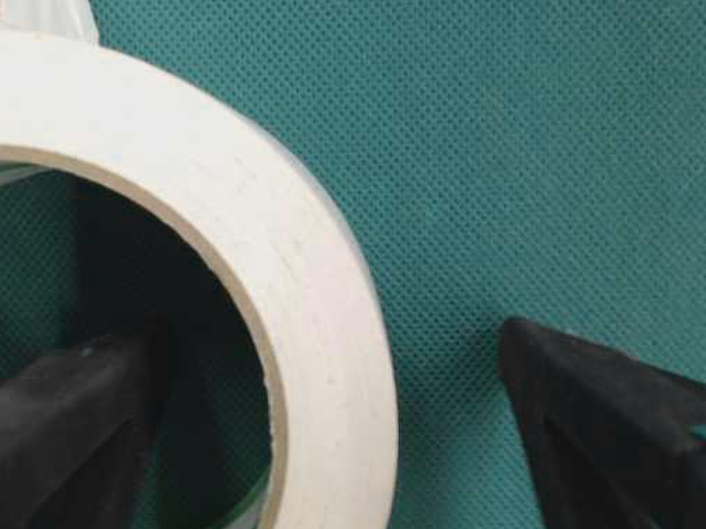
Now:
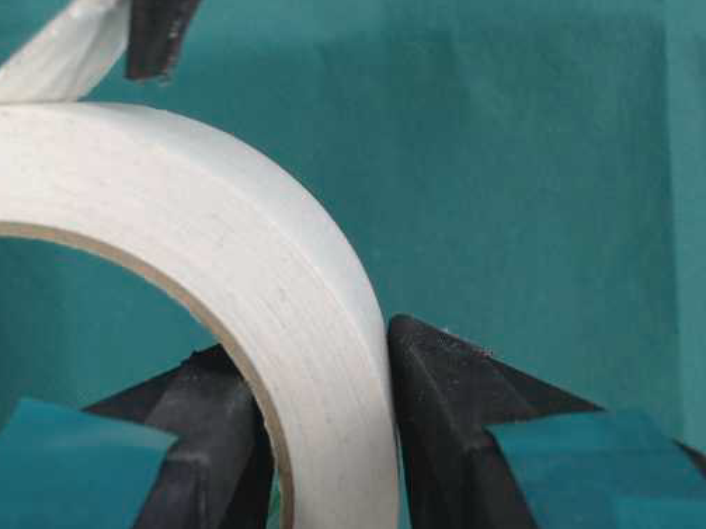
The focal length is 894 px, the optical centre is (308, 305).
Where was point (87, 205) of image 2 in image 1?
moved
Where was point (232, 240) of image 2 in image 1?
moved
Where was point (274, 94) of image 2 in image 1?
out of view
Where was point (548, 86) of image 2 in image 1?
out of view
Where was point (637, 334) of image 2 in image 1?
out of view
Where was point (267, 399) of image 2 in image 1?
moved
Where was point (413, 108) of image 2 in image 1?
out of view
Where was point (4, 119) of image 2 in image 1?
moved
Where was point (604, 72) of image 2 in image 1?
out of view
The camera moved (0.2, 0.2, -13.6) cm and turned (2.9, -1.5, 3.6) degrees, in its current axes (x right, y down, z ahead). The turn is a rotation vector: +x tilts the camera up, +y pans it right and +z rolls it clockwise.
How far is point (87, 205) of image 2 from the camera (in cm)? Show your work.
In image 1: it moved, so can't triangulate
Estimated depth ≈ 11.0 cm
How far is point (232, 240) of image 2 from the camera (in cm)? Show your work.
In image 1: it moved, so can't triangulate
Estimated depth ≈ 11.2 cm
